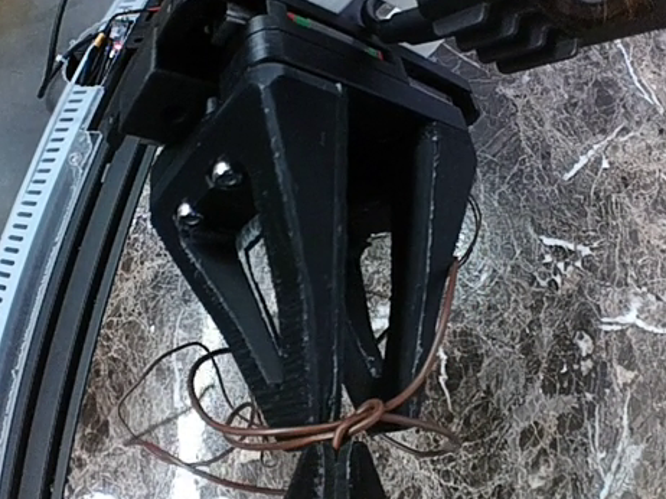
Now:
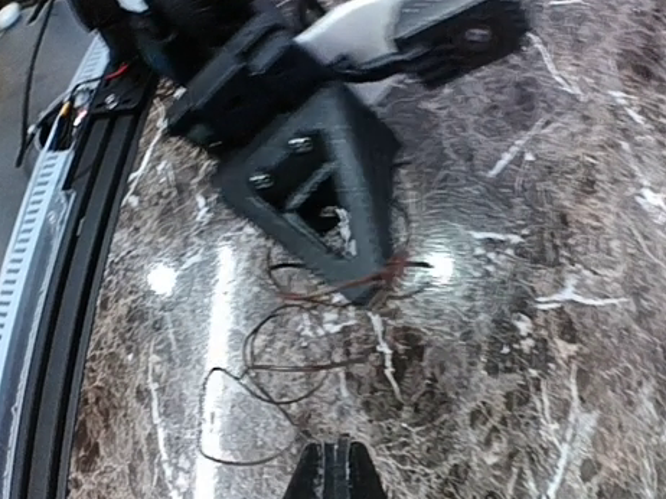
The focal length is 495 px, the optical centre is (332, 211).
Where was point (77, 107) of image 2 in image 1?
[112, 39]
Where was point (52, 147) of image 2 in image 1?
[80, 81]
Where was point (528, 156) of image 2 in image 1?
[605, 163]
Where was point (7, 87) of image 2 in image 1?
[36, 9]
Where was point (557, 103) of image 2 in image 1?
[636, 110]
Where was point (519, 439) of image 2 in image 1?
[567, 464]
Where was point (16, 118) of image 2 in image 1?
[43, 45]
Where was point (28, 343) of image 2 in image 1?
[35, 300]
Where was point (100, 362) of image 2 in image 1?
[117, 331]
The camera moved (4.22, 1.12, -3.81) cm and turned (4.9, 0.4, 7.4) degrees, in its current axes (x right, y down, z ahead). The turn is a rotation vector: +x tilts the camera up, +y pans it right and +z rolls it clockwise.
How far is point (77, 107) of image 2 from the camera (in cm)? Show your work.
In image 1: (112, 39)
Lens distortion: too large to triangulate
Depth ≈ 49.7 cm
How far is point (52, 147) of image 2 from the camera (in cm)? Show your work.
In image 1: (80, 81)
Lens distortion: too large to triangulate
Depth ≈ 47.6 cm
